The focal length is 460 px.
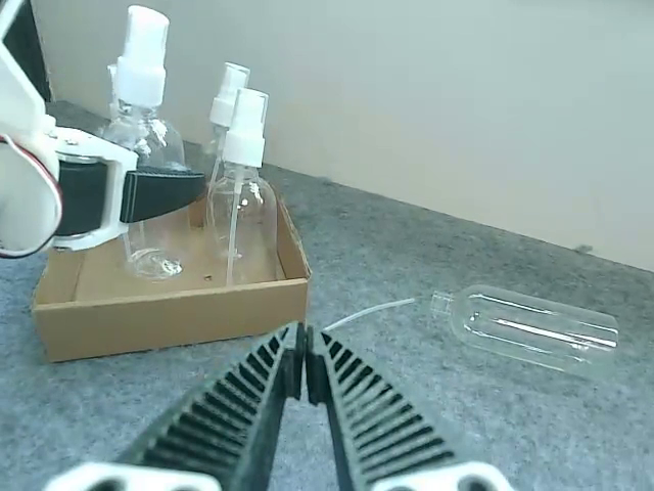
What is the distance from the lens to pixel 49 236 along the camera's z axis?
17.9 cm

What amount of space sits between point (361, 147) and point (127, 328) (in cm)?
30.0

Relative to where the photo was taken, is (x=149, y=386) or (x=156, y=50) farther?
(x=149, y=386)

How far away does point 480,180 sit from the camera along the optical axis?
44.0 cm

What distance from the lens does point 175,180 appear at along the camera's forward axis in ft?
0.74

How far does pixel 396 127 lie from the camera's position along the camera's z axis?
45.5cm

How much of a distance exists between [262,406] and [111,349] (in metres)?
0.21

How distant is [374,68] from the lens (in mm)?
438

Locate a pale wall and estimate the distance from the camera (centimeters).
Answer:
(460, 123), 42.5 centimeters

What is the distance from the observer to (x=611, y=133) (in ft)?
1.24

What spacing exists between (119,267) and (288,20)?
0.28 meters

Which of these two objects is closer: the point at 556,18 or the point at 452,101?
the point at 556,18

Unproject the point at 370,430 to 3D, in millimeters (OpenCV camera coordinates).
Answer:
(6, 36, 91)

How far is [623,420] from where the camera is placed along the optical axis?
0.865 ft

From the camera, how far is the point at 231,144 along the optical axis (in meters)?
0.26

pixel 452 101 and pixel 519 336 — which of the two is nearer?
pixel 519 336

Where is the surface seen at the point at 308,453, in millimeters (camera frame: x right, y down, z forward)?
(-15, 103, 231)

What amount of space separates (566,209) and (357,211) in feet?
0.63
